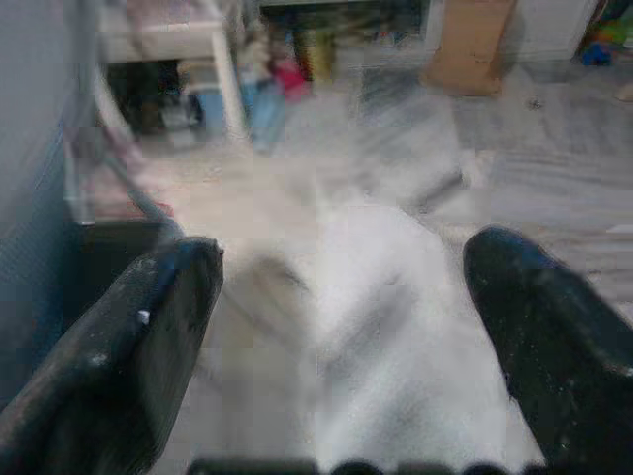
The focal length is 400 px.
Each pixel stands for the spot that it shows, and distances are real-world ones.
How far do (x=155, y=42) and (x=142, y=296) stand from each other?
1.229m

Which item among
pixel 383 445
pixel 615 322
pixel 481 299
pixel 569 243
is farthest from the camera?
pixel 569 243

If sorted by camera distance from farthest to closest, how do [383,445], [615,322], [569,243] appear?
1. [569,243]
2. [383,445]
3. [615,322]

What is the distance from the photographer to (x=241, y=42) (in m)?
1.226

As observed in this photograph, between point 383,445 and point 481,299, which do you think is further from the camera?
point 383,445

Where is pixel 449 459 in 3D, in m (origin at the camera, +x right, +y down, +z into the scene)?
(0.236, 0.403, 0.726)

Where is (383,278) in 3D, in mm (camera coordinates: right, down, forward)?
(155, 100, 970)

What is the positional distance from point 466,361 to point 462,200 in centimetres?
46.9

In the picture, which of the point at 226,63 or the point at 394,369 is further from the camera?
the point at 226,63

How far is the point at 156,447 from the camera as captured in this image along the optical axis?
0.251 ft

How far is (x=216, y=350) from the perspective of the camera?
88.2 cm

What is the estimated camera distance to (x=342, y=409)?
79.4 cm

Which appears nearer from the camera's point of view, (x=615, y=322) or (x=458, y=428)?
(x=615, y=322)

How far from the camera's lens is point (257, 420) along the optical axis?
797 millimetres

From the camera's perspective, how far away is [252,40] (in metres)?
1.274

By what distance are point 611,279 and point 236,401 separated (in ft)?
2.892

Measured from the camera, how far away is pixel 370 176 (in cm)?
120.5

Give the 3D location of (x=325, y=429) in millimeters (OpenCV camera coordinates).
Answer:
(14, 371, 773)

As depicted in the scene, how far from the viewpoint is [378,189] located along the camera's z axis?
1.168m

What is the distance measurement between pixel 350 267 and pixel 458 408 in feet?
1.268

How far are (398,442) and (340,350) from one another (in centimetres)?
20.8

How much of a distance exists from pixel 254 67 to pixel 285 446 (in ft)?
3.426

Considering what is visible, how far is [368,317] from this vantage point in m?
0.911
